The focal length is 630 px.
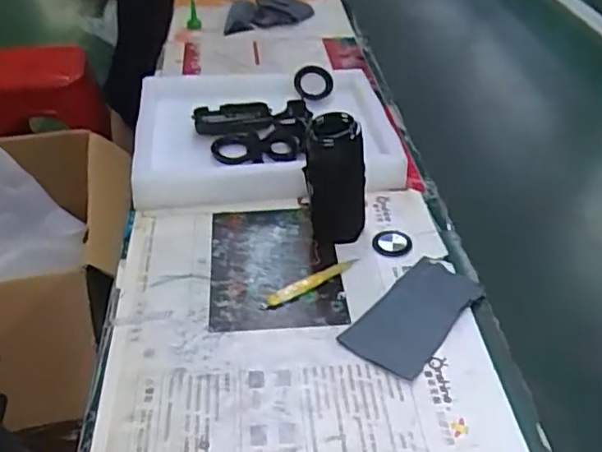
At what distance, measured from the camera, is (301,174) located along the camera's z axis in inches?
30.44

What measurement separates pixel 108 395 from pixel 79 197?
565 mm

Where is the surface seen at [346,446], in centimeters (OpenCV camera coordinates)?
(3.9, 18.7, 53.2)

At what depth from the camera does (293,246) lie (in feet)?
2.443

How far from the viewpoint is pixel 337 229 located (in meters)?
0.778

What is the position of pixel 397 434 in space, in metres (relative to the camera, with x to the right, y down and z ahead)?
(0.084, 0.179, 0.540)

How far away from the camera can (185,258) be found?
0.728m

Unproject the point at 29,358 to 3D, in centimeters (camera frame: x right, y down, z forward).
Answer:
(-34.1, 16.7, 78.9)

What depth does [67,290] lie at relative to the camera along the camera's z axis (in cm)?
78.6

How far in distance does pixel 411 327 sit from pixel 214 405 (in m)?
0.207

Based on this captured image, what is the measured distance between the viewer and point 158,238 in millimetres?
749

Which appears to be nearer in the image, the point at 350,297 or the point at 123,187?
the point at 350,297

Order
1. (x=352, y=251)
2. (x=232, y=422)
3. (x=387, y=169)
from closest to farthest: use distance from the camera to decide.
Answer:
(x=232, y=422)
(x=352, y=251)
(x=387, y=169)

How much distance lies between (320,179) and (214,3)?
869mm

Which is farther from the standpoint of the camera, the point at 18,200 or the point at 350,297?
the point at 18,200

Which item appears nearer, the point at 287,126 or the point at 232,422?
the point at 232,422

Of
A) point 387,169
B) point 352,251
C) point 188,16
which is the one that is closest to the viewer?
point 352,251

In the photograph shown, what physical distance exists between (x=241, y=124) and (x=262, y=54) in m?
0.375

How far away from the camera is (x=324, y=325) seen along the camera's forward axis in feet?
2.117

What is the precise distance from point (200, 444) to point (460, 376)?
245 mm

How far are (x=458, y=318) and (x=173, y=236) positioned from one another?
34.8 centimetres

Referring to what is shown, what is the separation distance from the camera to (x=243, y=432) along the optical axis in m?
0.544

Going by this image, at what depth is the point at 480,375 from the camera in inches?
23.27
